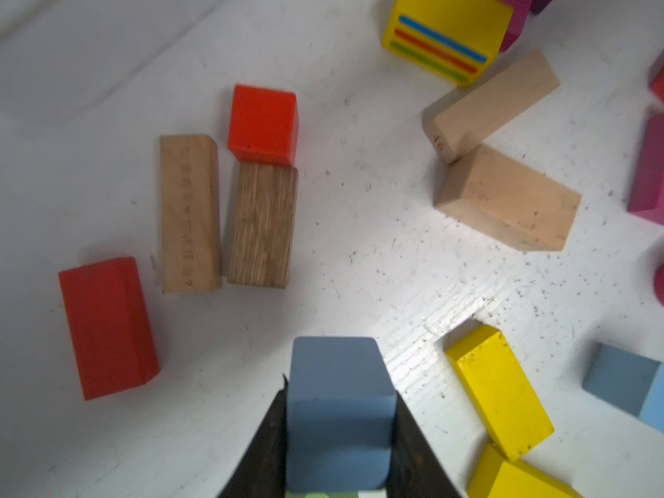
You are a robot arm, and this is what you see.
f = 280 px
i need the depth for the blue building blocks located at (340,409)
Give it in cm.

Along the camera's viewing axis, the blue building blocks located at (340,409) is 7.6 centimetres out.

i need the depth for the point at (499,135)
Give it in cm.

Along the camera's viewing axis, the point at (499,135) is 16.7 centimetres out.

i need the depth for the point at (564,54)
Give it in cm.

Along the camera's viewing axis, the point at (564,54) is 17.1 centimetres out.

